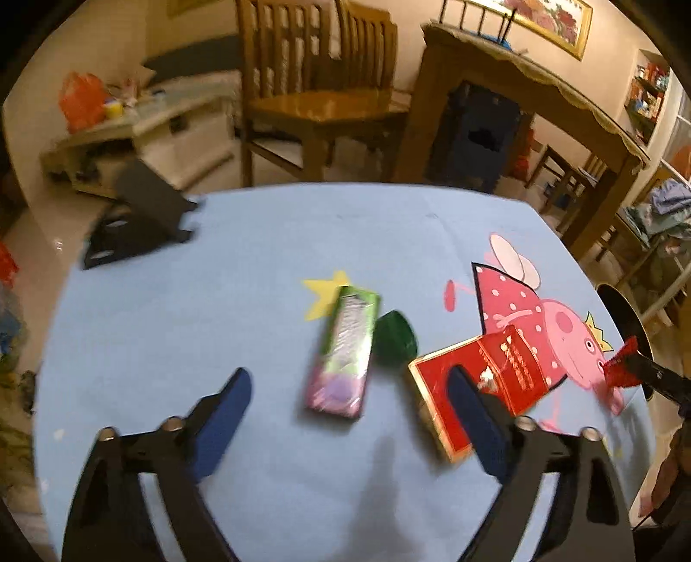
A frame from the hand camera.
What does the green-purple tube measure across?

2.6 centimetres

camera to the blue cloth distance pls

16.8 centimetres

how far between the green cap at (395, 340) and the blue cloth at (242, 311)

10.1 centimetres

